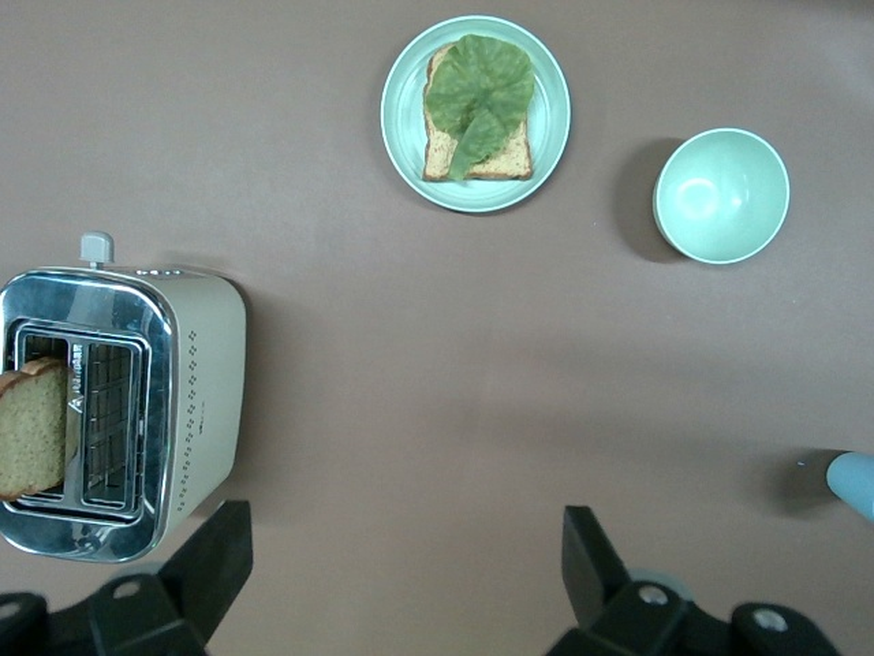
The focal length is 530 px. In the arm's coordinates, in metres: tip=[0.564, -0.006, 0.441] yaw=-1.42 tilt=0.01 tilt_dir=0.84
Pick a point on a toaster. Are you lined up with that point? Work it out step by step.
Toaster: at (150, 340)
Spot straight below the gripper: (434, 355)
Offset right in the picture ≈ -0.227 m
Offset up in the picture ≈ 0.038 m
Picture right, in the arm's axes = (cos(yaw), sin(yaw)) = (cos(-1.42), sin(-1.42)) = (0.150, -0.989)
Picture up, in the arm's axes = (-sin(yaw), cos(yaw)) = (0.989, 0.150)
Move = offset right × picture right + offset up × picture up = -0.227 × (0.150, -0.989) + 0.038 × (0.989, 0.150) = (0.004, 0.230) m
Target = tip + move = (0.564, -0.006) + (0.004, 0.230) = (0.568, 0.224) m
Length of the move = √(0.004² + 0.230²) = 0.230 m
Lined up (within 0.02 m)? 0.230 ≥ 0.02, so no
